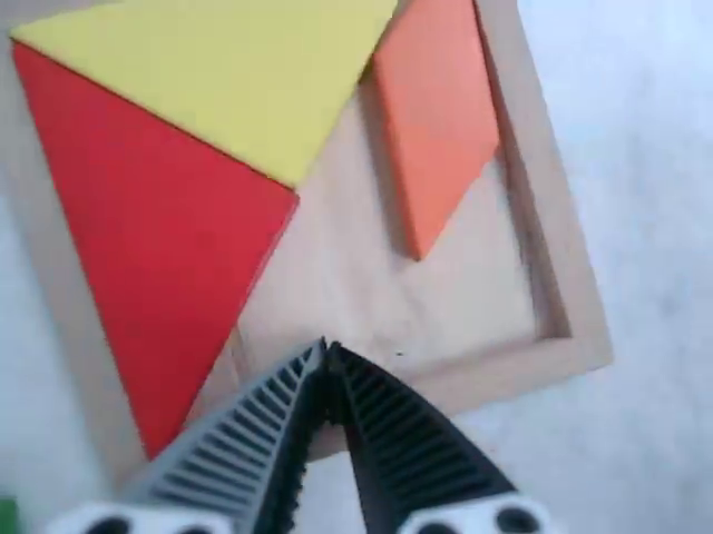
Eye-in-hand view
true distance the red triangle at x=157, y=268 to the yellow triangle at x=235, y=78	4.7cm
point-to-point distance point x=75, y=294–point x=243, y=354	3.9cm
closer to viewer point x=578, y=478 vs point x=292, y=477	point x=292, y=477
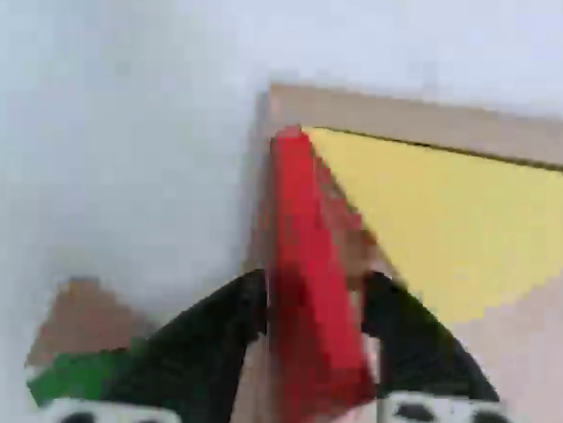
true distance point x=261, y=68 to the yellow triangle at x=457, y=214	6.6cm
point-to-point distance point x=271, y=80–point x=460, y=32	5.0cm
closer to viewer point x=168, y=149 vs point x=460, y=32	point x=460, y=32
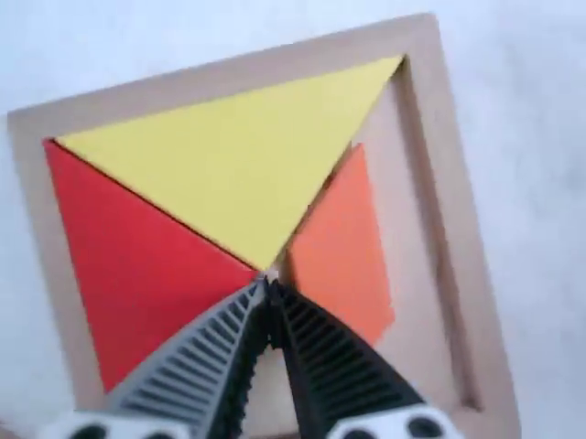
true distance the large yellow triangle at x=237, y=156 to point x=59, y=293	6.7cm
point-to-point distance the large red triangle at x=128, y=246–point x=117, y=307	1.8cm
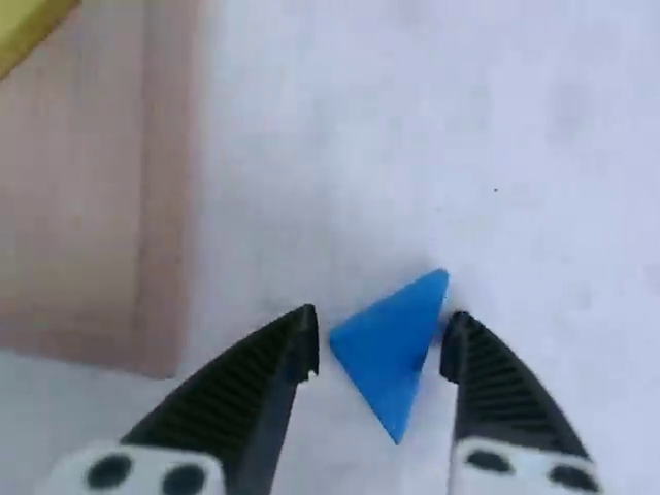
true distance point x=614, y=434 to point x=503, y=224	6.4cm
point-to-point distance point x=396, y=104–point x=619, y=328	7.6cm
